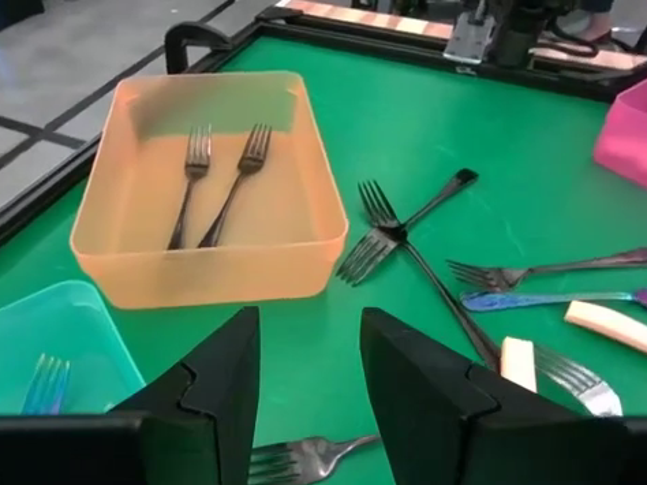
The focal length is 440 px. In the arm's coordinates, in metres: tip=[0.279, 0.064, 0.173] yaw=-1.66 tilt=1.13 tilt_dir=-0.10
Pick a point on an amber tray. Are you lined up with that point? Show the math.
Amber tray: at (124, 234)
Spot straight below the gripper: below the picture
Error right in the picture ≈ -0.135 m
Error up in the picture ≈ 0.219 m
Picture right, in the arm's axes = (cos(yaw), sin(yaw)) = (cos(-1.66), sin(-1.66)) = (-0.089, -0.996)
Picture up, in the arm's axes = (-sin(yaw), cos(yaw)) = (0.996, -0.089)
Move = error right * picture right + error up * picture up = -0.135 * (-0.089, -0.996) + 0.219 * (0.996, -0.089) = (0.230, 0.115) m
Goal = tip + move = (0.279, 0.064) + (0.230, 0.115) = (0.509, 0.179) m
Length of the move = sqrt(0.230^2 + 0.115^2) = 0.257 m
Lined up (within 0.02 m)? 0.257 >= 0.02, so no
